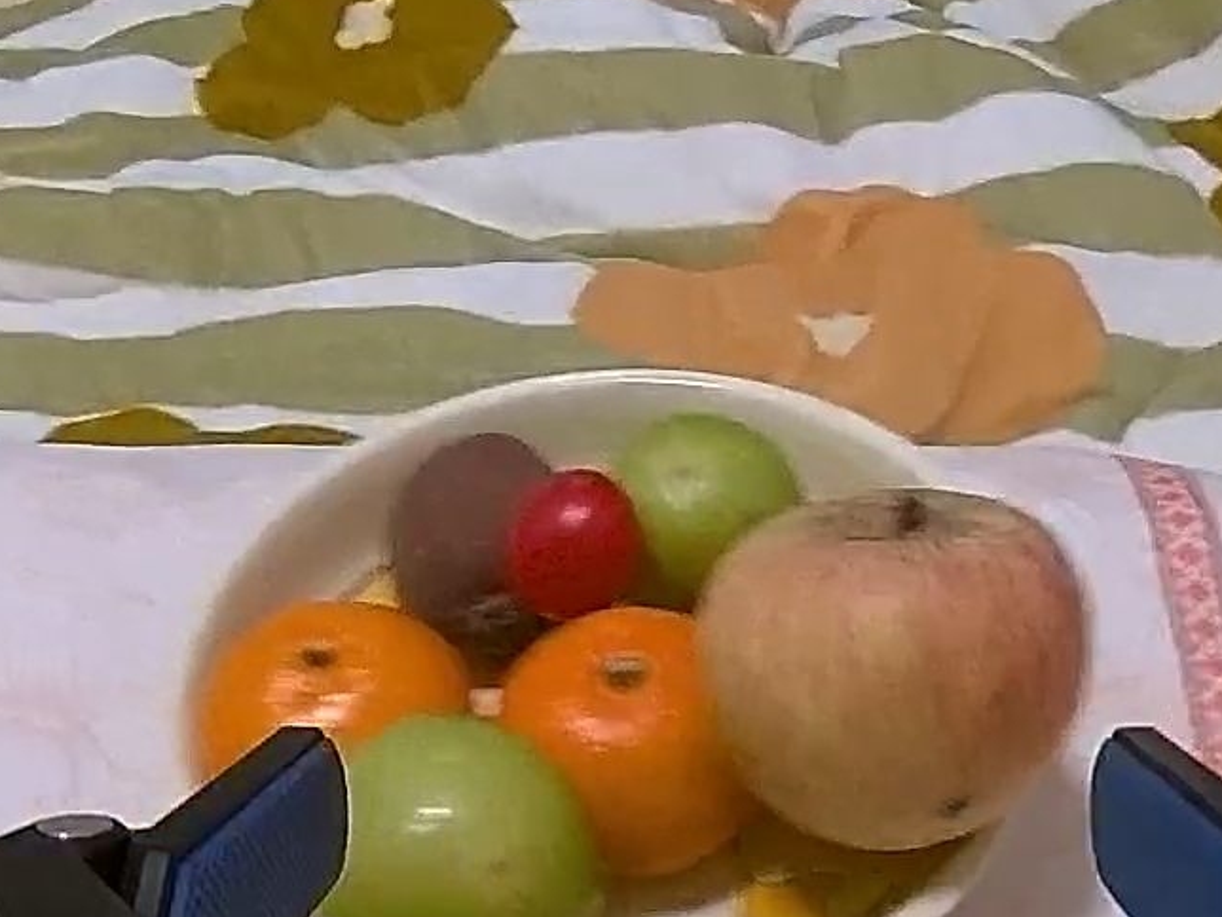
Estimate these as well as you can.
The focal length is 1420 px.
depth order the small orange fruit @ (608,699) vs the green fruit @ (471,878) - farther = small orange fruit
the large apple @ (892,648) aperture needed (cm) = 6.7
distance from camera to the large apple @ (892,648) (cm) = 22.9
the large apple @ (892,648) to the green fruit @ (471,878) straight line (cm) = 8.0
